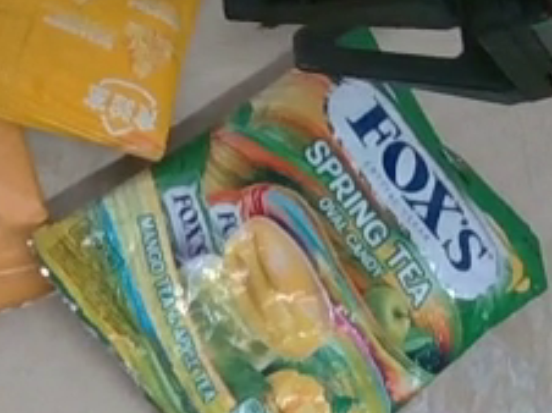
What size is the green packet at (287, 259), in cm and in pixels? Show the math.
Physical size ≈ 12.5 cm
Edges: (187, 146), (412, 400)
Apparent size = sqrt((412 - 187)^2 + (400 - 146)^2) = 339 px
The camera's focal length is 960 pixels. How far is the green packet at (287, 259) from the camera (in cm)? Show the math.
Distance = focal length * physical size / apparent size = 960 * 12.5 / 339 = 35.4 cm
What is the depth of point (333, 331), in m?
0.342
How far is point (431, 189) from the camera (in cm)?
36.8
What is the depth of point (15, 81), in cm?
32.7
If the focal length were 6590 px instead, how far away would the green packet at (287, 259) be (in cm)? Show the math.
Distance = focal length * physical size / apparent size = 6590 * 12.5 / 339 = 243.0 cm
